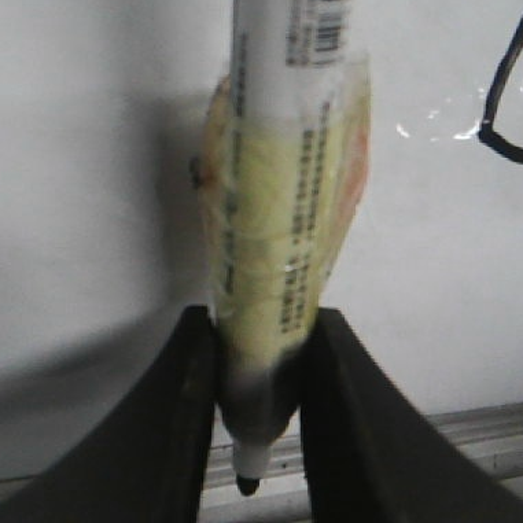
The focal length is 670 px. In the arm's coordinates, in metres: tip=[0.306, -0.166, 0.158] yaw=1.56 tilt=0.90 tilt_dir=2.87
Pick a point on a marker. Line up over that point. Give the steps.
Marker: at (291, 137)
Going straight down, the gripper lands at: (261, 358)
Offset right in the image ≈ -0.011 m (as if seen from straight overhead; perspective puts the point's pixel right of the landing spot)
Offset up in the image ≈ 0.019 m
Image right, in the arm's axes = (cos(yaw), sin(yaw)) = (cos(1.56), sin(1.56)) = (0.011, 1.000)
Image up, in the arm's axes = (-sin(yaw), cos(yaw)) = (-1.000, 0.011)
Move = offset right × image right + offset up × image up = -0.011 × (0.011, 1.000) + 0.019 × (-1.000, 0.011) = (-0.019, -0.011) m
Goal = tip + move = (0.306, -0.166) + (-0.019, -0.011) = (0.287, -0.177) m
Distance to move = √((-0.019)² + (-0.011)²) = 0.022 m
Already lined up (within 0.02 m)? 0.022 ≥ 0.02, so no
